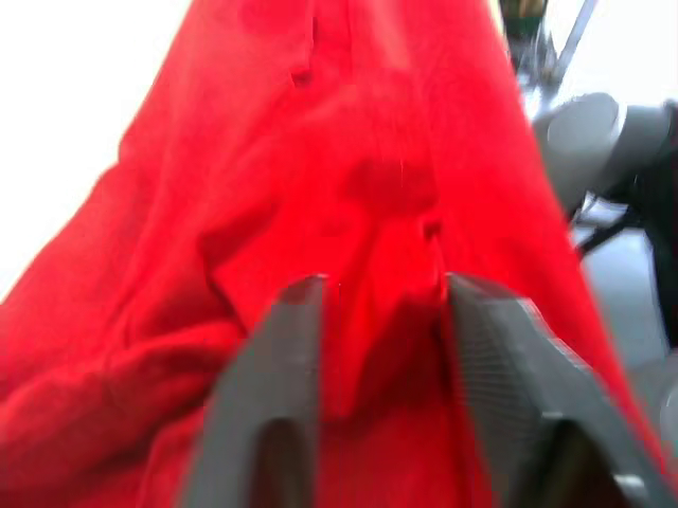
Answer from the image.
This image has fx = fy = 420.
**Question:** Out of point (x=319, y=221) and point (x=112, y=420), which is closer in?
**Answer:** point (x=112, y=420)

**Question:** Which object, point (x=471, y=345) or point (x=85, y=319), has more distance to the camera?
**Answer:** point (x=85, y=319)

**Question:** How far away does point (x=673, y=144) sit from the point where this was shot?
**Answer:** 30.4 centimetres

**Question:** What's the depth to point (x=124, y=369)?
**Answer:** 8.9 centimetres

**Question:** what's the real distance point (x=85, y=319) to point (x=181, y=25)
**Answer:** 16.3 centimetres

